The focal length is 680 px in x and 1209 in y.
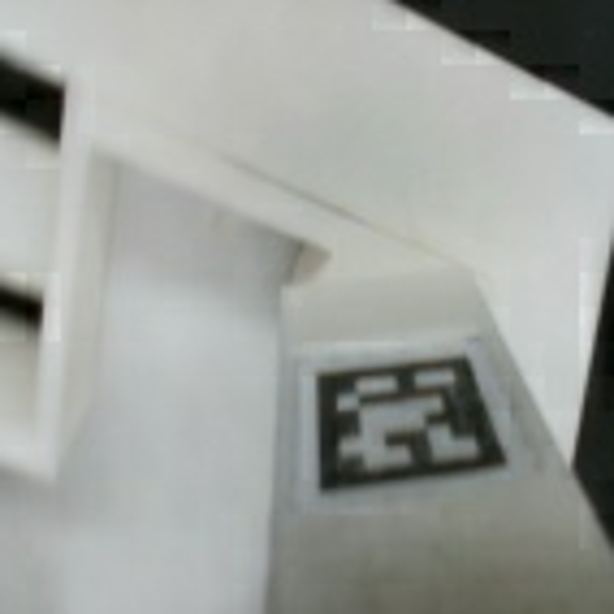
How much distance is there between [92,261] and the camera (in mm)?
127

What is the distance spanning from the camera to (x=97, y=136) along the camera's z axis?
11.2 centimetres

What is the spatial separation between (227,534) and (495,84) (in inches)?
3.05

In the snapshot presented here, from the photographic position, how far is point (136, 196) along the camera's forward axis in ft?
0.459

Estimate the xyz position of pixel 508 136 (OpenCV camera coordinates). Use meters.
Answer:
(0.035, -0.017, 0.116)

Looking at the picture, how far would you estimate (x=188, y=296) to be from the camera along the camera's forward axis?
14.3 cm

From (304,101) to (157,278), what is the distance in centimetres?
4.4

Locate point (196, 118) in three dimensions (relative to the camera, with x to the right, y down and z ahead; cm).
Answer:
(-1.8, -1.7, 11.3)

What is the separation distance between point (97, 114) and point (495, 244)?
2.63 inches

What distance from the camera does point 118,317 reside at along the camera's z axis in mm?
142

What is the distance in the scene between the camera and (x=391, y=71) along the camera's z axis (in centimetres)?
11.3

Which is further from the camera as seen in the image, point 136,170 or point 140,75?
point 136,170

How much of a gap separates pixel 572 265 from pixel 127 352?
0.288 feet

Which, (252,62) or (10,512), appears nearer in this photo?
(252,62)

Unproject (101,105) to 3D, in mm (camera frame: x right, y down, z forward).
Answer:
(-32, -18, 112)

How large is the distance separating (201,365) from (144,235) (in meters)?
0.018

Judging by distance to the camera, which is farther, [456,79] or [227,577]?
[227,577]

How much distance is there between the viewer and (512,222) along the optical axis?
11.7cm

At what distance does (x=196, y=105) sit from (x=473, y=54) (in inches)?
1.81

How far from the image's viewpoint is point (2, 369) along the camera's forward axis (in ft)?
0.425

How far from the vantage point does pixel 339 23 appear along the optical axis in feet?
0.367
